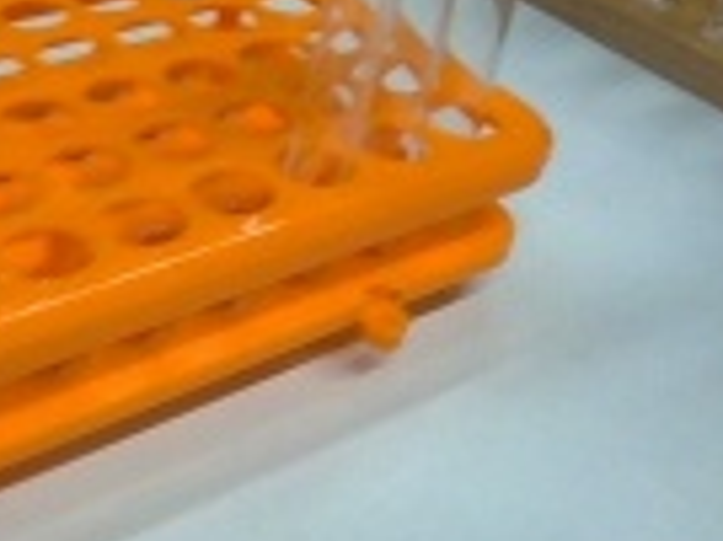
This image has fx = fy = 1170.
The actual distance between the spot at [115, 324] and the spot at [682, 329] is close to 16 centimeters.
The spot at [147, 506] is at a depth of 24 centimeters.
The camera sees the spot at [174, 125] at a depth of 27 centimeters.
